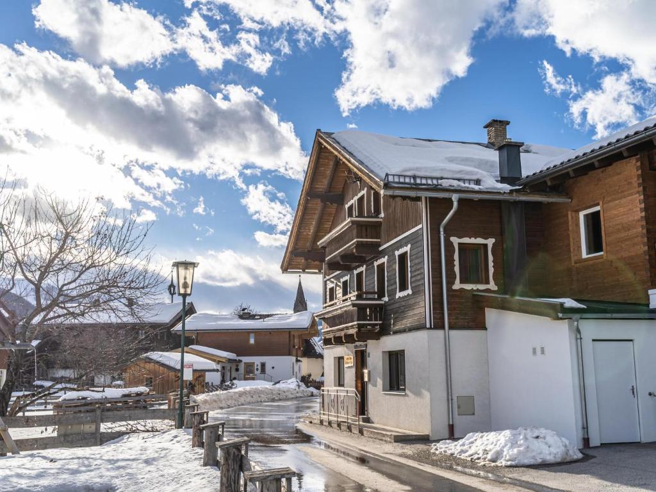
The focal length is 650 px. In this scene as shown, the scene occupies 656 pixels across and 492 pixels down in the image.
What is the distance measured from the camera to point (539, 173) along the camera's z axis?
58.5 ft

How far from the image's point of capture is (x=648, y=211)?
1530 cm

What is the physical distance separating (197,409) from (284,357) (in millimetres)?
42267

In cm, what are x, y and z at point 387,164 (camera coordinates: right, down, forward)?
(177, -242, 1931)

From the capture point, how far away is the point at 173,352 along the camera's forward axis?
47.2 meters

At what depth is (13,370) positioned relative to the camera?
13172 millimetres

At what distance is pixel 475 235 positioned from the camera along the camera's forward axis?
18.3 m

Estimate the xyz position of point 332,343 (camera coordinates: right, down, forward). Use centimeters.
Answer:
(19, 378, 2542)

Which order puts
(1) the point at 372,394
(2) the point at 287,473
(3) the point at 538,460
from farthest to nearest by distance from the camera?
1. (1) the point at 372,394
2. (3) the point at 538,460
3. (2) the point at 287,473

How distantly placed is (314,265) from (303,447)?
15143 mm

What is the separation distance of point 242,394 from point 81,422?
2342 centimetres

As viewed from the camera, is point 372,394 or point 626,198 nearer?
point 626,198

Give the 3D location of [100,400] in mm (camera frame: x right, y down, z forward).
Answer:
(-7312, 4947, 20953)

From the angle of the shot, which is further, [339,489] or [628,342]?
[628,342]

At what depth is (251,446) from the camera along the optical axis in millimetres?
16234

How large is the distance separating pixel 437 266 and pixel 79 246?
917cm

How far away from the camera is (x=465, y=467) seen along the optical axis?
1233 cm

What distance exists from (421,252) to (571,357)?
5.36m

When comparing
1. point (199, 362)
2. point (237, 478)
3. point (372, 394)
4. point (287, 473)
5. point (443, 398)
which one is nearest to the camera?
point (287, 473)

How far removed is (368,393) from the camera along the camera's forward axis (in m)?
21.8

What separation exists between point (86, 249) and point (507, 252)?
11156 millimetres

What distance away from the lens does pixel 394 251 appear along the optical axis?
20.3 metres

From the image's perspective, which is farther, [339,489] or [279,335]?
[279,335]
